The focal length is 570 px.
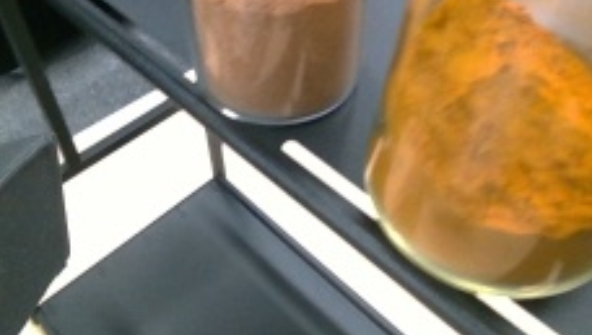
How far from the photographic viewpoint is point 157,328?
45.1cm

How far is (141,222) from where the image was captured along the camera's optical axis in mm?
519

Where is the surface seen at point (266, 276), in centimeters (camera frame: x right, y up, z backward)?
(-2.5, -9.0, -47.9)

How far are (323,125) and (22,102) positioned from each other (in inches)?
57.85

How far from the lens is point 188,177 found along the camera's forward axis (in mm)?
551

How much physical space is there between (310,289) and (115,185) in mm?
215

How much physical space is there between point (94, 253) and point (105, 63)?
1.160 meters

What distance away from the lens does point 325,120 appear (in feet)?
0.633

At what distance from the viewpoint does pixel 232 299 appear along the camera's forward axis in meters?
0.467

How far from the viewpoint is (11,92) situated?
1.480 meters

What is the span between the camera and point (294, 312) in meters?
0.460

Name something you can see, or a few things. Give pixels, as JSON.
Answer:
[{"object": "white-lidded jar", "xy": [536, 102]}]

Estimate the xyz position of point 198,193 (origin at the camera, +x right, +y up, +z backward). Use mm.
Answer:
(-92, -24, -534)

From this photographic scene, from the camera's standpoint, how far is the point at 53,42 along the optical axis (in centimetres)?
149.8

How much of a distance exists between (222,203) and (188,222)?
0.115ft
